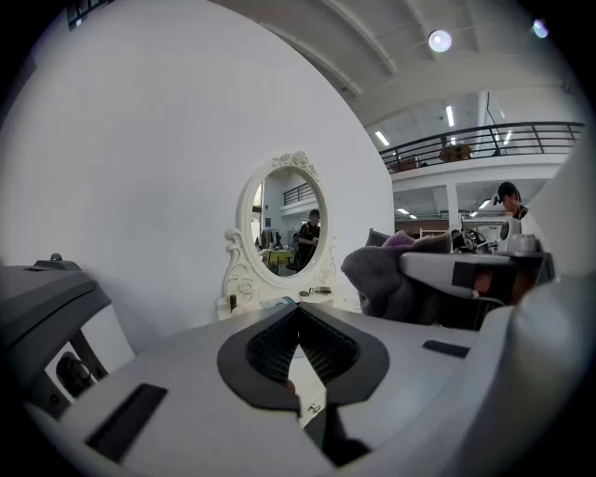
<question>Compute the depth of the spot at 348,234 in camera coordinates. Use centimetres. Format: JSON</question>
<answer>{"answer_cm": 96.7}</answer>
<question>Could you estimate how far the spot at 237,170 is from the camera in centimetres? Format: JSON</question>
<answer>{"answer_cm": 51.3}</answer>
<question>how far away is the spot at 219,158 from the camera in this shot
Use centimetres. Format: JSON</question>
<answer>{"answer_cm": 46.5}</answer>
